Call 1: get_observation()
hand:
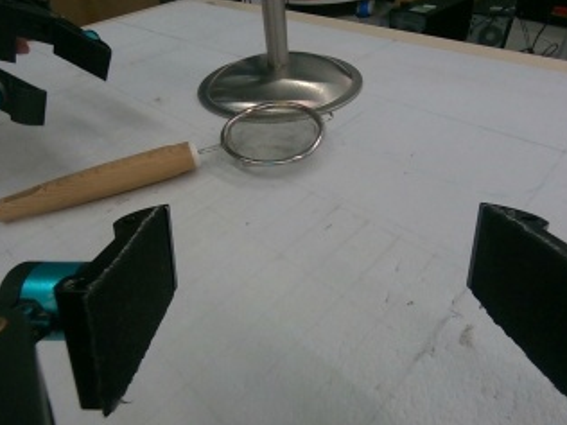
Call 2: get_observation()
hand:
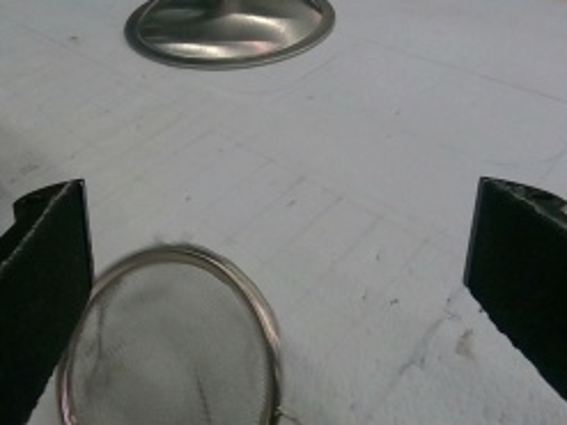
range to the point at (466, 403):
151 millimetres
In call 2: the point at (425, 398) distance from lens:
151 millimetres
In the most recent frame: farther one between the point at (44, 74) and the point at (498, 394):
The point at (44, 74)
